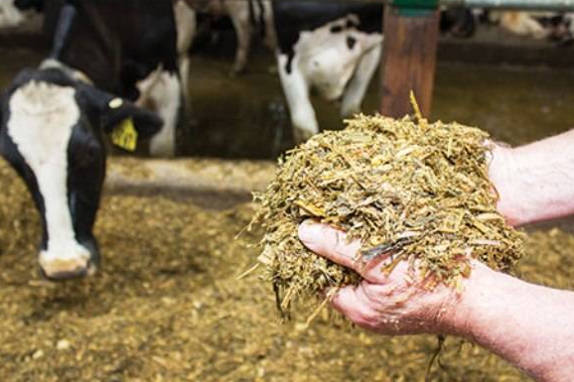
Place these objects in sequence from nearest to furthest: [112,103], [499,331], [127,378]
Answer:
1. [499,331]
2. [127,378]
3. [112,103]

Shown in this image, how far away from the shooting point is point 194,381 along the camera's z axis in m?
2.38

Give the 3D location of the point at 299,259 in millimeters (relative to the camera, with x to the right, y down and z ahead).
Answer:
(25, 136, 1371)

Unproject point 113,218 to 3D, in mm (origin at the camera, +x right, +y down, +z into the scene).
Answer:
(-847, 136, 3382)

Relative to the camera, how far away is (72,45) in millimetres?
3421

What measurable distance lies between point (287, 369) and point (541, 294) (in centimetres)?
137

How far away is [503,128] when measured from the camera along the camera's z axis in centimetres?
502

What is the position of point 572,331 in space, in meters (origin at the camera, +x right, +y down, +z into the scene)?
(0.48, 0.24, 1.16)

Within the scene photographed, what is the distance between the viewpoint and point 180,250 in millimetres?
3160

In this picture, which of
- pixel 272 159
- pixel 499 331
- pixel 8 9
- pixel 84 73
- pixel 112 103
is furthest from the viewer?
pixel 8 9

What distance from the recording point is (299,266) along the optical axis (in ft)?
4.49

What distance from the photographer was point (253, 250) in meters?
3.19

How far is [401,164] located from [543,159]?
417mm

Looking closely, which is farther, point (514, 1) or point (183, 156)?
point (183, 156)

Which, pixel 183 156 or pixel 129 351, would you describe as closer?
pixel 129 351

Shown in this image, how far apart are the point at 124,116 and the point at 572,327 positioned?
2192mm

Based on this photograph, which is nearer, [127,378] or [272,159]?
[127,378]

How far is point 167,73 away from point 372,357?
2503mm

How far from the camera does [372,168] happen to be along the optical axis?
1417 millimetres

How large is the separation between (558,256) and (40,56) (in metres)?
5.34

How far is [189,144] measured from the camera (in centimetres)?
492

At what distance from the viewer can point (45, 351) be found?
8.26 feet

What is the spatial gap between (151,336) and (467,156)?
1515mm
